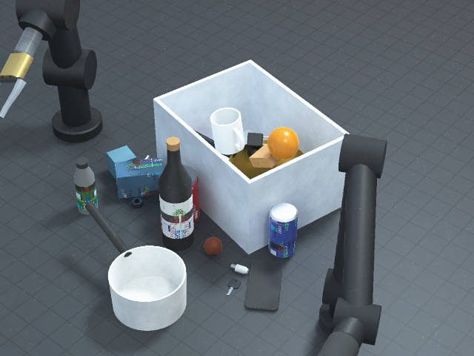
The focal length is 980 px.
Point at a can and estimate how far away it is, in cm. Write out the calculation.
Pixel: (283, 230)
Opposite edges: (282, 257), (283, 203)
Size in pixels = sqrt((283 - 282)^2 + (257 - 203)^2) = 54 px
Real size ≈ 13.1 cm
Depth = focal length * real size / size in pixels = 980 * 13.1 / 54 = 237.7 cm
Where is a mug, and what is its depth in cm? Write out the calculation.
Pixel: (227, 130)
Opposite edges: (224, 108), (231, 153)
Size in pixels = sqrt((231 - 224)^2 + (153 - 108)^2) = 46 px
Real size ≈ 11.4 cm
Depth = focal length * real size / size in pixels = 980 * 11.4 / 46 = 242.9 cm
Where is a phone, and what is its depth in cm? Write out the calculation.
Pixel: (264, 285)
Opposite edges: (248, 283), (280, 287)
Size in pixels = sqrt((280 - 248)^2 + (287 - 283)^2) = 32 px
Real size ≈ 7.4 cm
Depth = focal length * real size / size in pixels = 980 * 7.4 / 32 = 226.6 cm
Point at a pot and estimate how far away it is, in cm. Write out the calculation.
Pixel: (144, 282)
Opposite edges: (109, 269), (172, 252)
Size in pixels = sqrt((172 - 109)^2 + (269 - 252)^2) = 65 px
Real size ≈ 14.6 cm
Depth = focal length * real size / size in pixels = 980 * 14.6 / 65 = 220.1 cm
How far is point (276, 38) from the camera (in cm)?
304.4
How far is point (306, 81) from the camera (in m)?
2.863
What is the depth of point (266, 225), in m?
2.292
